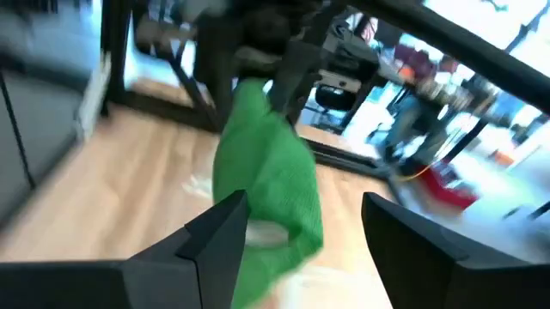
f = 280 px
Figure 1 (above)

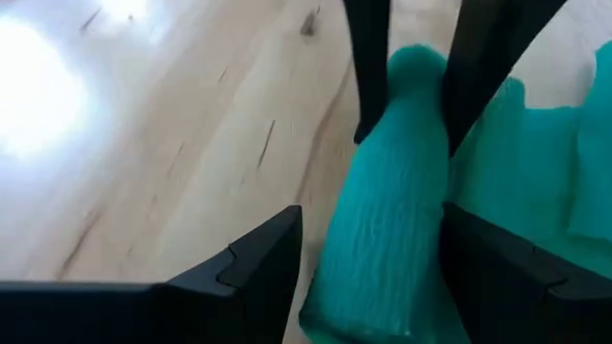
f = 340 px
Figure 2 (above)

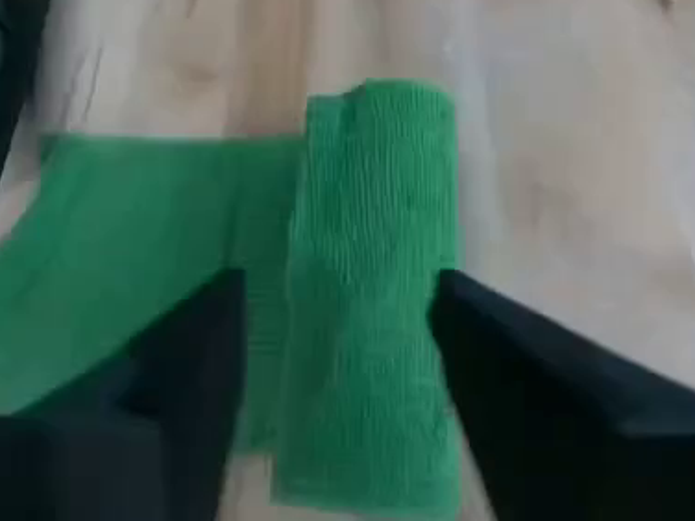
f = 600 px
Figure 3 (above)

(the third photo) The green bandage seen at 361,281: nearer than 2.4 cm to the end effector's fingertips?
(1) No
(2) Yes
(1) No

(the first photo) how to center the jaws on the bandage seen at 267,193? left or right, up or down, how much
1.6 cm to the left and 0.1 cm up

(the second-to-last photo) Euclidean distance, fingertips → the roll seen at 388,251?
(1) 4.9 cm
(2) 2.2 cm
(2) 2.2 cm

